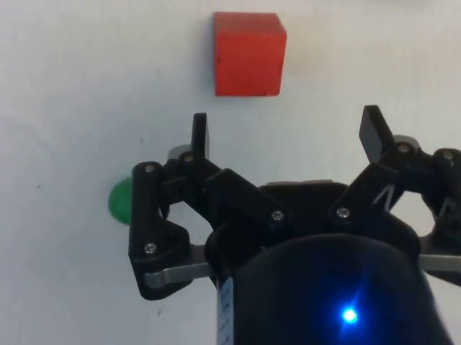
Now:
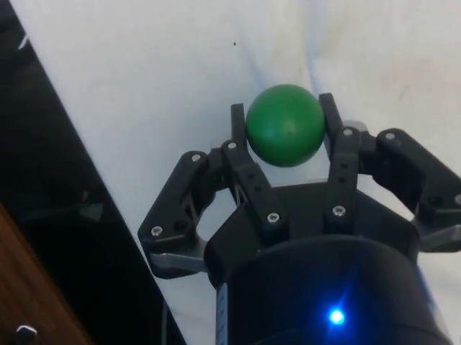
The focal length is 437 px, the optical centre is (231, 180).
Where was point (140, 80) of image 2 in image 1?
out of view
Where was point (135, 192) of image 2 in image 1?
out of view
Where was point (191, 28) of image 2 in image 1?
out of view
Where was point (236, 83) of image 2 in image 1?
[41, 213]
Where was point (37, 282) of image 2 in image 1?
out of view
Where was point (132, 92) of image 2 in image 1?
out of view
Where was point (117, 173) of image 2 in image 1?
out of view
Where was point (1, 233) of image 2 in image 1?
out of view
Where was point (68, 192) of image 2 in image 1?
out of view
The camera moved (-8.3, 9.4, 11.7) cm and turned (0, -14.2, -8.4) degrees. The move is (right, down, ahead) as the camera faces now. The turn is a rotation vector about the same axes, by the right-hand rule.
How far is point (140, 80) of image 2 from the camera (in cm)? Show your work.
In image 1: out of view, so can't triangulate
Depth: about 37.8 cm
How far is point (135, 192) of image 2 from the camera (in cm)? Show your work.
In image 1: out of view, so can't triangulate
Depth: about 45.7 cm
